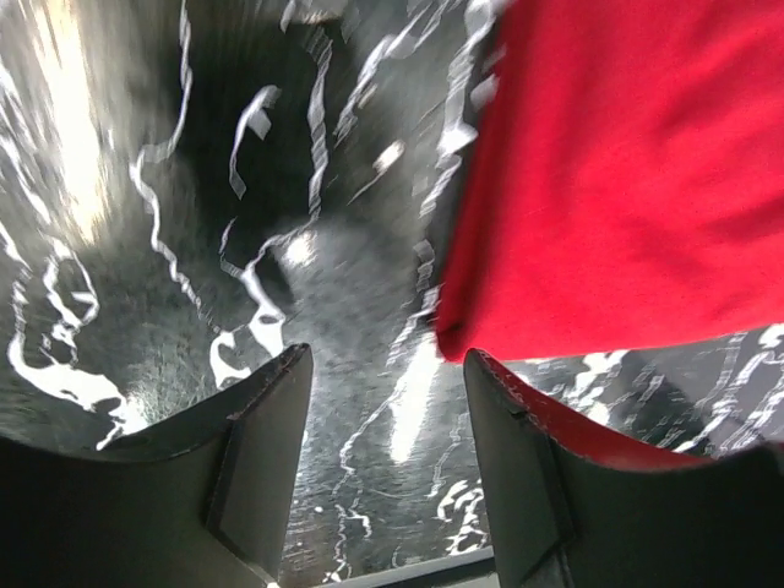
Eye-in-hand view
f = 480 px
What's the approach distance from the fingertips to the red cloth @ (x=621, y=219)? I need it in inches. Format: JSON
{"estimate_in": 1.5}
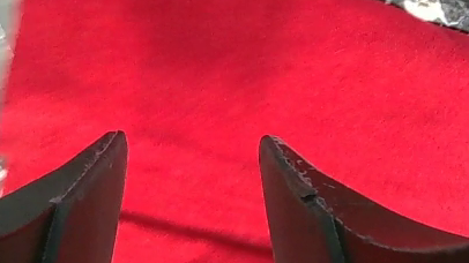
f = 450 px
What's the approach distance from the fingertips to the red cloth @ (x=166, y=39)? I need it in inches. Format: JSON
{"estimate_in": 1.8}
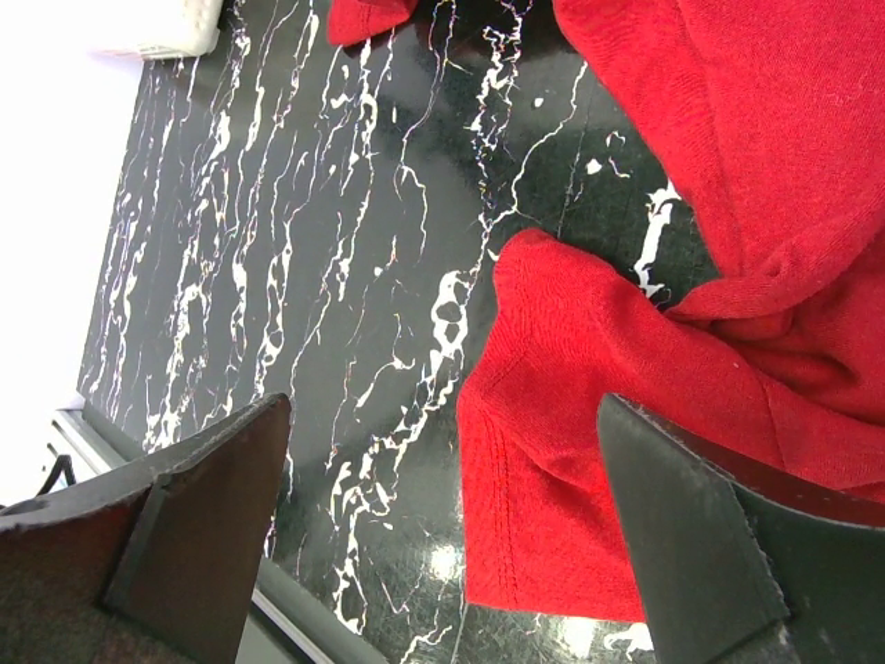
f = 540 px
What's the approach distance from the fingertips to the red cloth @ (x=754, y=97)? I need it in inches. Format: JSON
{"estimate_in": 3.3}
